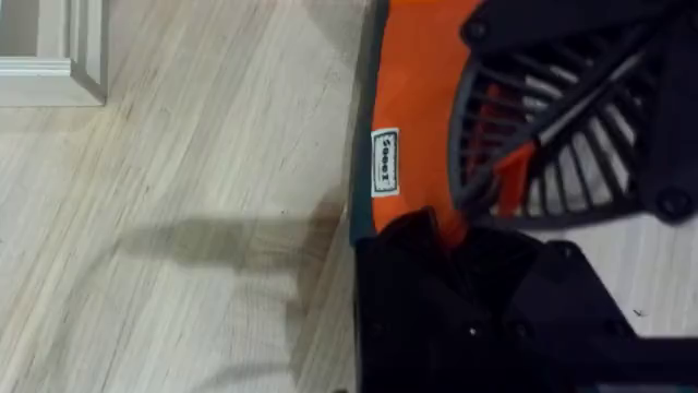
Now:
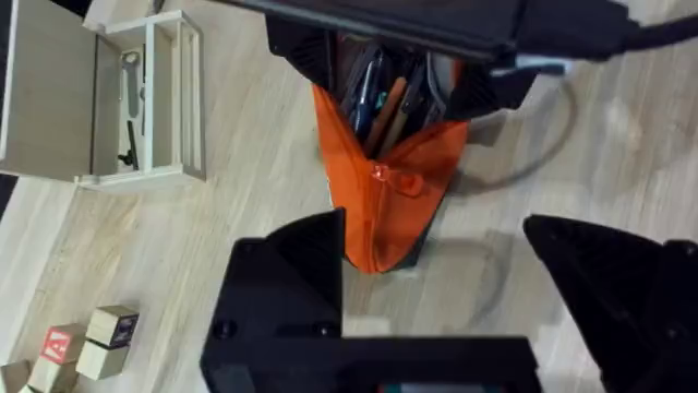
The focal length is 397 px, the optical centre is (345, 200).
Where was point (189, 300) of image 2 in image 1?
[59, 317]
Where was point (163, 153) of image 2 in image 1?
[20, 35]
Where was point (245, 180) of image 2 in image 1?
[185, 113]
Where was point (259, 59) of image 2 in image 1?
out of view
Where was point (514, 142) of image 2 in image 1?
hidden
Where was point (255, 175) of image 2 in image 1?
[204, 107]
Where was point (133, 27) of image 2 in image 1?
out of view
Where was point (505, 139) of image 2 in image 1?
hidden
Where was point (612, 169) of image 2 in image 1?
hidden
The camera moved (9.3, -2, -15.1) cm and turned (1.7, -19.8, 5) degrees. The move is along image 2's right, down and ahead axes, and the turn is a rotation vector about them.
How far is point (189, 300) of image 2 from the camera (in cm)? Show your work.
Same point in image 1: (59, 317)
Lens distortion: small
With the camera's turn undone = (59, 317) rotated by (-1.7, 19.8, -5) degrees = (239, 326)
Disparity in x = 239 - 189 = 50 px
Pixels from centre = 239 - 345 = -106 px
Depth = (focal length * move right - pixels from centre * move ahead) / disparity = (397 * 9.3 - (-106) * (-15.1)) / 50 = (3692.1 - 1600.6) / 50 = 2091.5 / 50 = 41.8 cm
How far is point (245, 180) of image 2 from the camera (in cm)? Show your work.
Same point in image 1: (185, 113)
Lens distortion: small
With the camera's turn undone = (185, 113) rotated by (-1.7, 19.8, -5) degrees = (325, 139)
Disparity in x = 325 - 245 = 80 px
Pixels from centre = 325 - 345 = -20 px
Depth = (focal length * move right - pixels from centre * move ahead) / disparity = (397 * 9.3 - (-20) * (-15.1)) / 80 = (3692.1 - 302) / 80 = 3390.1 / 80 = 42.4 cm
